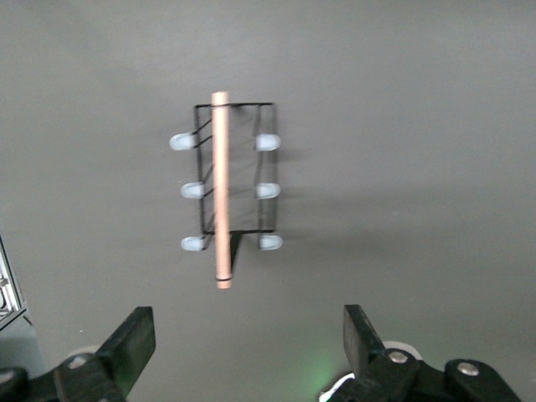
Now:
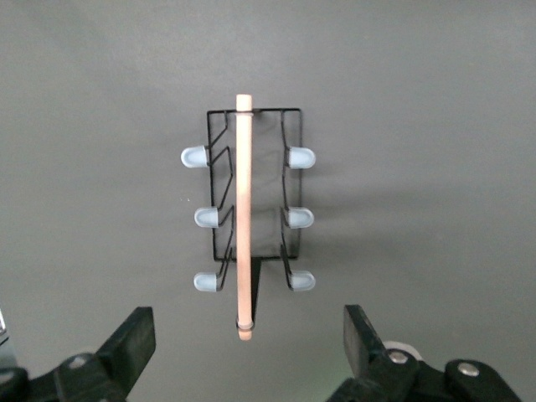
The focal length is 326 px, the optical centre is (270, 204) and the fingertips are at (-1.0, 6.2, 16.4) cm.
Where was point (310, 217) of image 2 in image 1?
[276, 189]
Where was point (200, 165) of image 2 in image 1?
[187, 148]
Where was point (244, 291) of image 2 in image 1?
[222, 249]
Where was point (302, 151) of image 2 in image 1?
[270, 137]
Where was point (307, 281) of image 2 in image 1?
[274, 243]
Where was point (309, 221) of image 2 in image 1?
[275, 193]
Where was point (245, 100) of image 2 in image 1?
[220, 96]
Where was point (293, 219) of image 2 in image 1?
[263, 193]
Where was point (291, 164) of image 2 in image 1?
[260, 148]
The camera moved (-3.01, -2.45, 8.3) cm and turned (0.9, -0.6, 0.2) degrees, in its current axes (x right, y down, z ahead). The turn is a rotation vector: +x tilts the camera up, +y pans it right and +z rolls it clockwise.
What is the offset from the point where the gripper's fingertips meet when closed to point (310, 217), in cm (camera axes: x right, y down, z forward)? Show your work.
In image 1: (276, 189)
Lens distortion: small
Without the rotation = (276, 189) rotated by (-0.9, 0.6, -0.2) degrees = (279, 194)
Shift in x = 279 - 310 = -31 px
Pixels from centre = 279 - 270 = 9 px
Depth = (focal length × move right - pixels from centre × move ahead) / shift = (326 × (-3.01) - 9 × 8.3) / (-31) = (-981.26 - 74.7) / (-31) = -1055.96 / (-31) = 34.1 cm
Right of the camera = (x - centre x) × depth / focal length = (310 - 270) × 34.1 / 326 = 4.2 cm
Down from the camera = (y - centre y) × depth / focal length = (217 - 204) × 34.1 / 326 = 1.4 cm
From the fingertips = (right, down, depth) - fingertips = (4.2, 1.4, 34.1) - (-1.0, 6.2, 16.4) = (5.2, -4.8, 17.7) cm
Between the fingers? no
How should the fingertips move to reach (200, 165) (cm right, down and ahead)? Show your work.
In image 1: (187, 148)
Lens distortion: small, but the point shifts too little to triangulate reliably
Estimated depth ≈ 32.2 cm
Right of the camera = (x - centre x) × depth / focal length = (200 - 270) × 32.2 / 326 = -6.9 cm
Down from the camera = (y - centre y) × depth / focal length = (165 - 204) × 32.2 / 326 = -3.9 cm
From the fingertips = (right, down, depth) - fingertips = (-6.9, -3.9, 32.2) - (-1.0, 6.2, 16.4) = (-5.9, -10.1, 15.8) cm
Between the fingers? no
